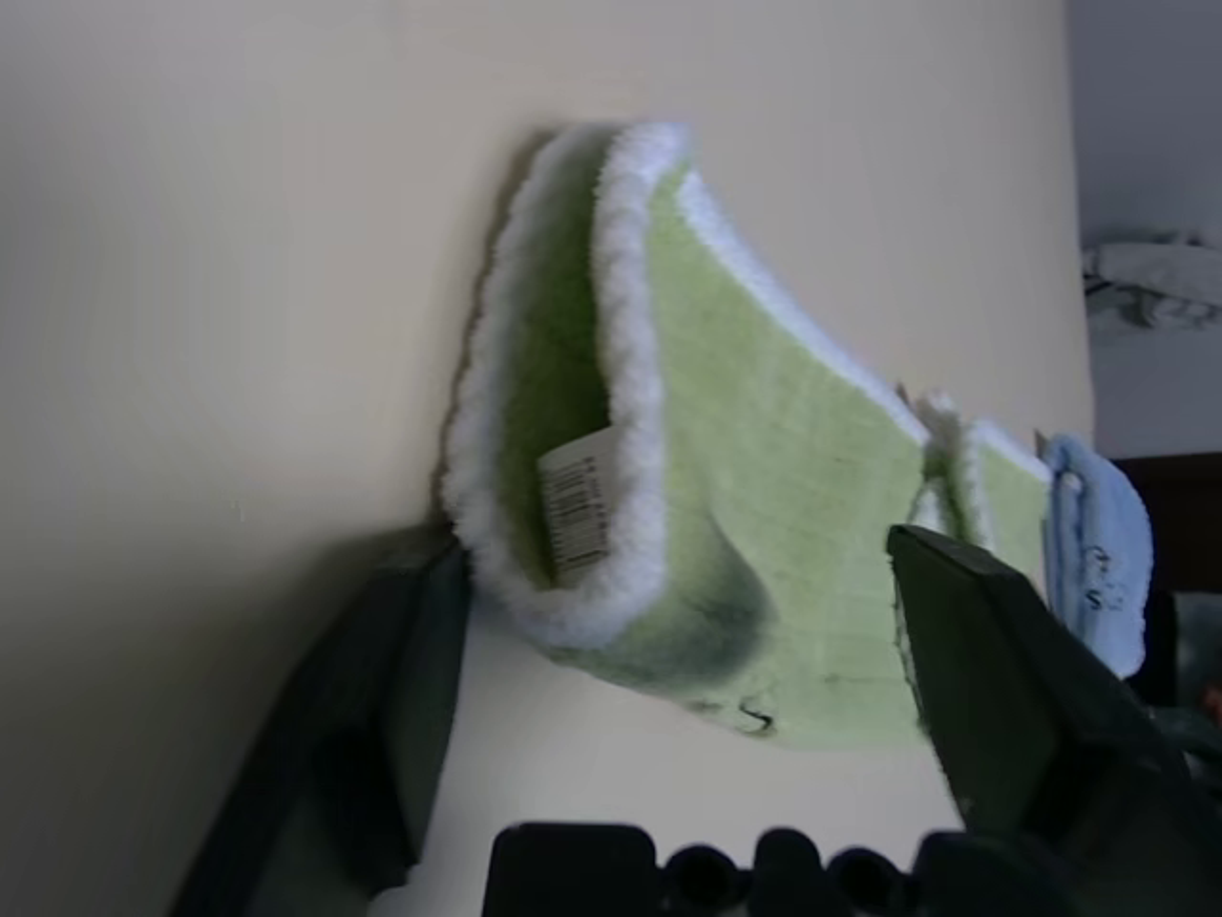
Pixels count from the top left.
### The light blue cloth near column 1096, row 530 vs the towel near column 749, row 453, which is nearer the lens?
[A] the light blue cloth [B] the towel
B

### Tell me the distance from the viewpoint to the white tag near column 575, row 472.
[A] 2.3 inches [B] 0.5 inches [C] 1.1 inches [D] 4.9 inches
D

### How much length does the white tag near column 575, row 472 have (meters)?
0.023 meters

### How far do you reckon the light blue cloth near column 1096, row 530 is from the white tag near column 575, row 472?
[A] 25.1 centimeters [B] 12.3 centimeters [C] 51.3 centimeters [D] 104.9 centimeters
C

